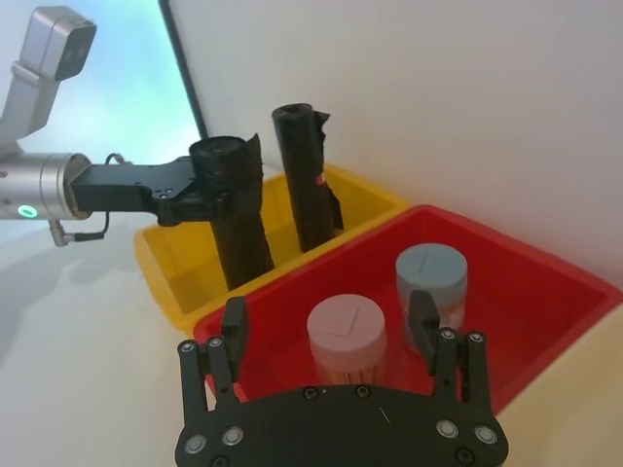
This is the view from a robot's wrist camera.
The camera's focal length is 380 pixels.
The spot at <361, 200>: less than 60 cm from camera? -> yep
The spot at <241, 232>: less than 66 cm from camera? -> yep
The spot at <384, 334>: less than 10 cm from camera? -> nope
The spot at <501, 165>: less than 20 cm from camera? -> nope
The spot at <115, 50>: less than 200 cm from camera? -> yep
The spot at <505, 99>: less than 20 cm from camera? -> nope
